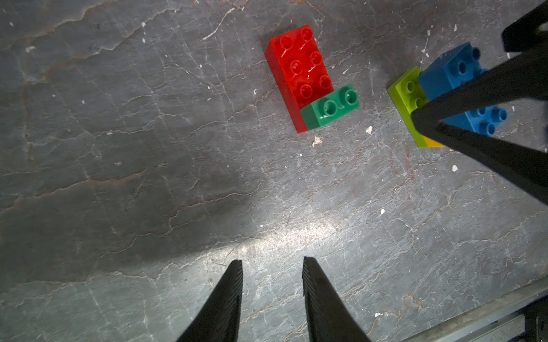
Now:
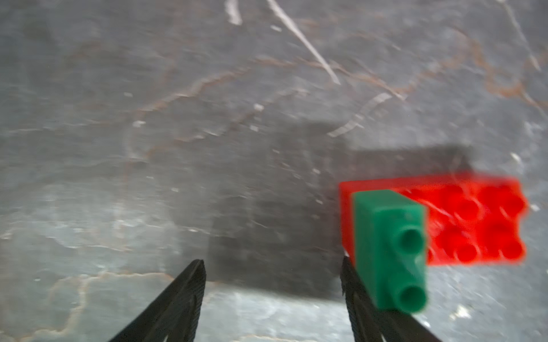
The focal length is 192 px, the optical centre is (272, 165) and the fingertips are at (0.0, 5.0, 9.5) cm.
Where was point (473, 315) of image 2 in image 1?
[323, 140]
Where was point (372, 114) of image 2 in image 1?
[227, 22]
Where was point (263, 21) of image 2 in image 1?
out of view
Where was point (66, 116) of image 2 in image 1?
out of view
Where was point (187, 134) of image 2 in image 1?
[84, 53]
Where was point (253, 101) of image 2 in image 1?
[138, 20]
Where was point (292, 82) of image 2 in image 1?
[165, 4]
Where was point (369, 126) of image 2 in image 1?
[228, 30]
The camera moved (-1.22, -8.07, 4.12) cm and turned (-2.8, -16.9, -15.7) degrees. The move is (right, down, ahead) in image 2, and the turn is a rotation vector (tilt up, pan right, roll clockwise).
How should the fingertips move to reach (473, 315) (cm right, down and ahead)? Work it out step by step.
Match in image 1: (323, 140)
Lens distortion: small
Corrected for the turn = (323, 140) rotated by (2.8, 16.9, 15.7) degrees = (398, 152)
Parallax in y = 152 - 315 = -163 px
Pixels from centre = 152 - 165 = -13 px
Depth = (focal length × move down - pixels from centre × move ahead) / parallax = (192 × (-8.07) - (-13) × 4.12) / (-163) = (-1549.44 - (-53.56)) / (-163) = -1495.88 / (-163) = 9.2 cm
Right of the camera ≈ 9.6 cm
Down from the camera ≈ 6.8 cm
Offset = (right, down, depth) - fingertips = (9.6, 6.8, 9.2) - (0.0, 5.0, 9.5) = (9.6, 1.8, -0.3) cm
Between the fingers? no
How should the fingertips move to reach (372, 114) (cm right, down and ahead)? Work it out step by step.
Match in image 1: (227, 22)
Lens distortion: small, but non-square pixels can throw off triangulation
Depth ≈ 9.2 cm
Right of the camera = (x - centre x) × depth / focal length = (372 - 272) × 9.2 / 192 = 4.8 cm
Down from the camera = (y - centre y) × depth / focal length = (114 - 165) × 9.2 / 192 = -2.4 cm
Offset = (right, down, depth) - fingertips = (4.8, -2.4, 9.2) - (0.0, 5.0, 9.5) = (4.8, -7.4, -0.3) cm
Between the fingers? no
